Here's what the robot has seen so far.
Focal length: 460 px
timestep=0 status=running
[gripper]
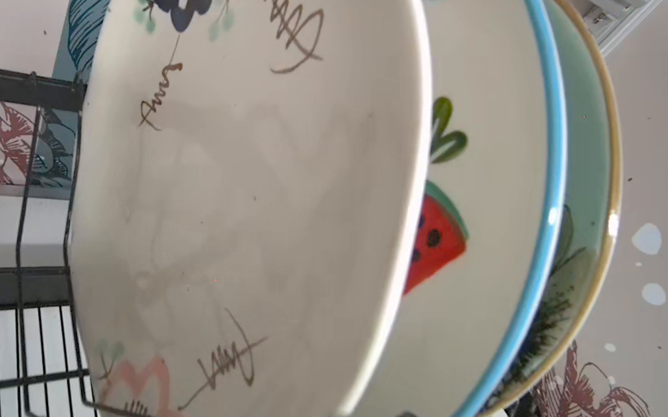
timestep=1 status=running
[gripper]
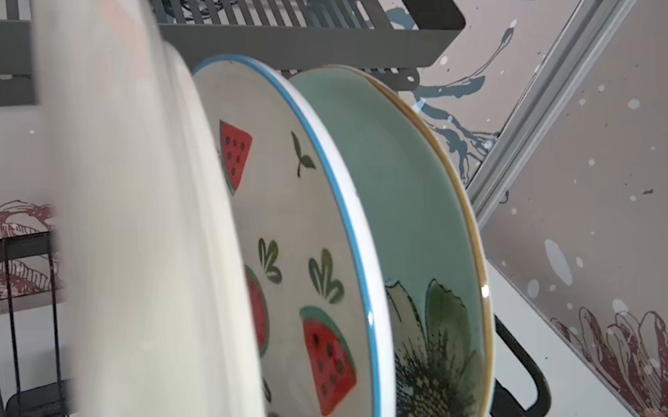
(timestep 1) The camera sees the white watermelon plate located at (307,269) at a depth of 17.9 centimeters.
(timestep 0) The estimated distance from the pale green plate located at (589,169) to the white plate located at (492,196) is 4.6 centimeters.
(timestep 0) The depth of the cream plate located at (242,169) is 14.7 centimeters.
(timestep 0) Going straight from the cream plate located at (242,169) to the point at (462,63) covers 6.9 centimeters.
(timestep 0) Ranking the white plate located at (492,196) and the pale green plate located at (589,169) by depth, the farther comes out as the pale green plate.
